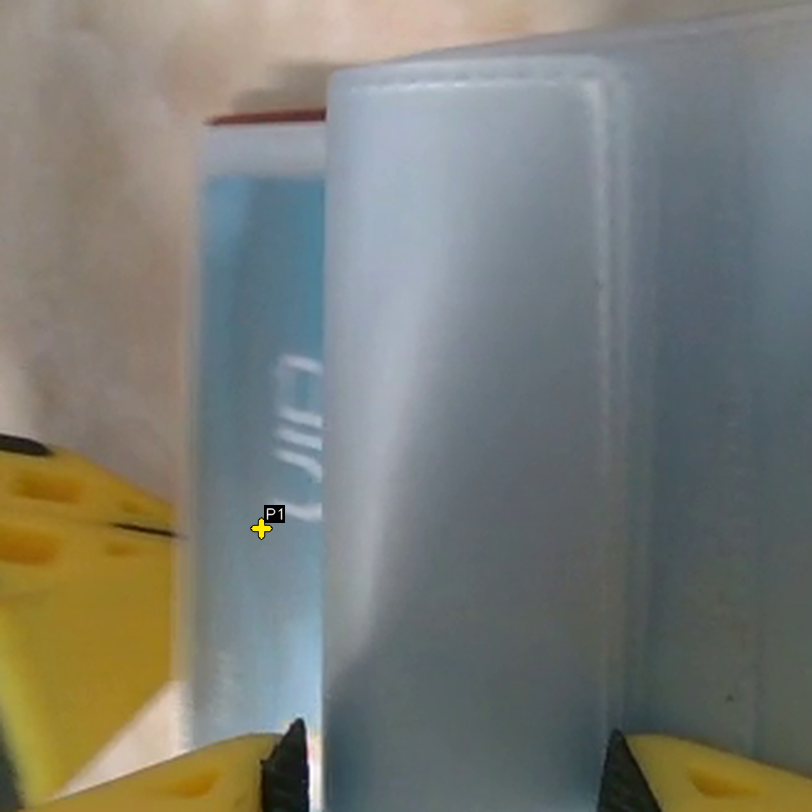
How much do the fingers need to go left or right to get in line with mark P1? left by 2.6cm
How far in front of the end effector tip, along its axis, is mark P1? 4.4cm
